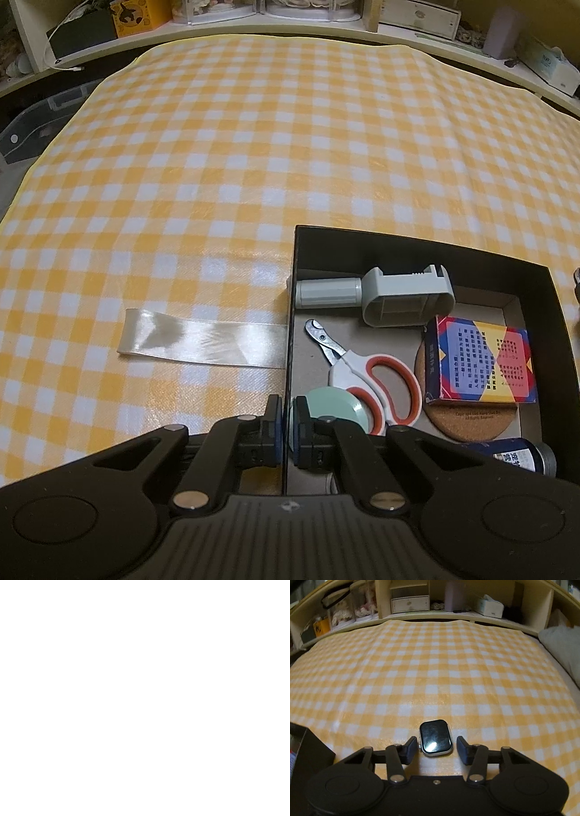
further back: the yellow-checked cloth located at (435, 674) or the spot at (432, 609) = The spot at (432, 609).
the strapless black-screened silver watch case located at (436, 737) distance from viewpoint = 15.8 cm.
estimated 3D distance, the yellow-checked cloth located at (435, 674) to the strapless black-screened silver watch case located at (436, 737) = 12.3 cm.
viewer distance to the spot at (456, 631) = 35.0 cm.
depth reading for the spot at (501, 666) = 25.4 cm.
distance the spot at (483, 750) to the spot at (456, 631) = 36.2 cm.
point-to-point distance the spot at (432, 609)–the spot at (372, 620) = 26.4 cm.
